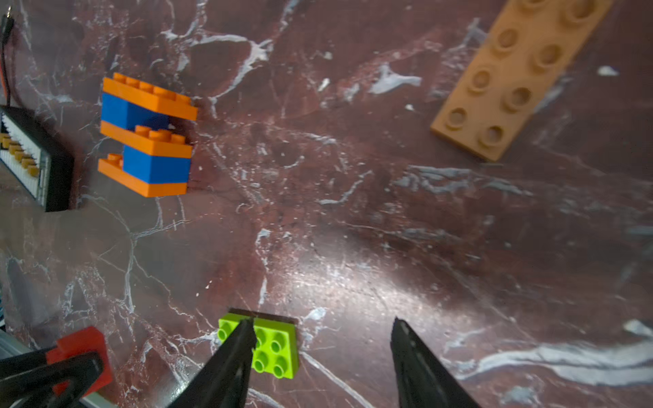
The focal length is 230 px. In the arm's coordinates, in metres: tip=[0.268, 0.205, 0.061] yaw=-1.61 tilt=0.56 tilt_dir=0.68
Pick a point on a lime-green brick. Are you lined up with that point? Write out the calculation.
Lime-green brick: pixel (275, 350)
Spot straight below the gripper: (354, 282)
Offset right in the image ≈ -0.052 m
Offset up in the image ≈ -0.048 m
Image right, in the arm's axes = (cos(yaw), sin(yaw)) = (cos(-1.61), sin(-1.61)) = (-0.039, -0.999)
Image up, in the arm's axes = (-sin(yaw), cos(yaw)) = (0.999, -0.039)
Move = offset right × image right + offset up × image up = -0.052 × (-0.039, -0.999) + (-0.048) × (0.999, -0.039) = (-0.046, 0.054) m
Goal = tip + move = (0.268, 0.205) + (-0.046, 0.054) = (0.222, 0.259) m
Length of the move = √((-0.046)² + 0.054²) = 0.071 m
Lined up (within 0.02 m)? 0.071 ≥ 0.02, so no
